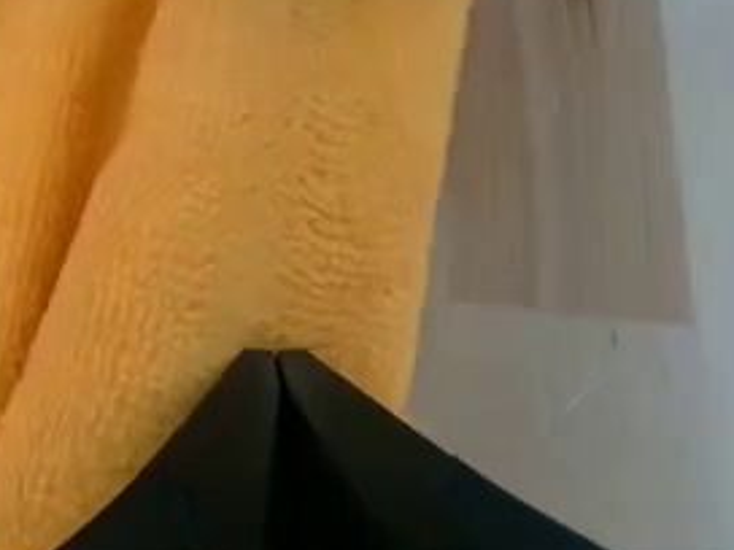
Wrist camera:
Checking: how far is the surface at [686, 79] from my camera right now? roughly 6.3 inches
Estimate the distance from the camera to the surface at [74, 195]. roughly 4.4 inches
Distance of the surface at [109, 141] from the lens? roughly 4.5 inches
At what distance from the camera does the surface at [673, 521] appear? roughly 5.3 inches
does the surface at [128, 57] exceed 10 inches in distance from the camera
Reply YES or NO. NO
